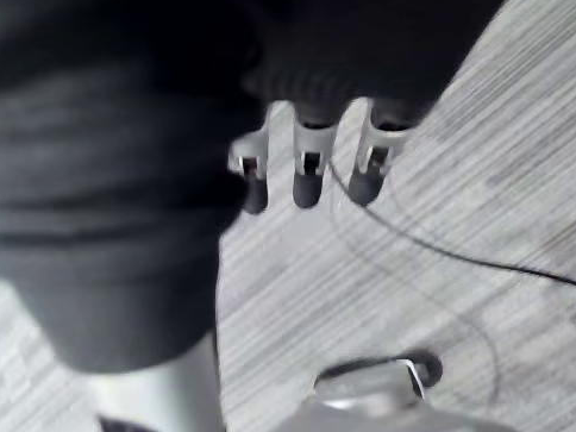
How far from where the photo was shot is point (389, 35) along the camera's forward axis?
0.240 ft

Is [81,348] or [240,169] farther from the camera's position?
[240,169]

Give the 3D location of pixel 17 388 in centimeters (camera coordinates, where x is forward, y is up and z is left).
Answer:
(77.1, -39.8, 62.5)

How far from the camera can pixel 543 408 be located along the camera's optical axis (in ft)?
1.466

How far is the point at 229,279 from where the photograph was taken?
0.641 meters

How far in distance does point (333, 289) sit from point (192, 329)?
516 mm

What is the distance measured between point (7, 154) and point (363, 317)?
1.774 feet

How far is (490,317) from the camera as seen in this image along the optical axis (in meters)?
0.492

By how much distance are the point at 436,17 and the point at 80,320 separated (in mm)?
84

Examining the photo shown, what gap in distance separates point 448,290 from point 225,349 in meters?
0.373

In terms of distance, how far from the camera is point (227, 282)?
2.102ft

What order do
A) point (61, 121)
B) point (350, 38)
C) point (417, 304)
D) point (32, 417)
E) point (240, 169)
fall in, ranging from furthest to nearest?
point (32, 417)
point (417, 304)
point (240, 169)
point (350, 38)
point (61, 121)

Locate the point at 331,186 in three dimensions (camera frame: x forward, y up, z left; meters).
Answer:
(0.610, 0.048, -0.073)

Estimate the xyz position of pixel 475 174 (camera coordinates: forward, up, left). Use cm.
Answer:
(55.9, 6.1, -28.1)

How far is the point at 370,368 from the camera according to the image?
0.517 meters

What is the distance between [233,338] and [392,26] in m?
0.603

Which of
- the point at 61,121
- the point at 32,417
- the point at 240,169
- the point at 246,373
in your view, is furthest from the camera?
the point at 32,417

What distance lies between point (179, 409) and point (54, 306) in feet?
0.109

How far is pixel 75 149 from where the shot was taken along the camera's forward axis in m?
0.048

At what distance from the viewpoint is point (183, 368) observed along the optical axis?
68 millimetres

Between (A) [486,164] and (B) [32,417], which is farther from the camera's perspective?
(B) [32,417]

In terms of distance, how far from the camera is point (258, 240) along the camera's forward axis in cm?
63.7

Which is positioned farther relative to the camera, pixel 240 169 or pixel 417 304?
pixel 417 304
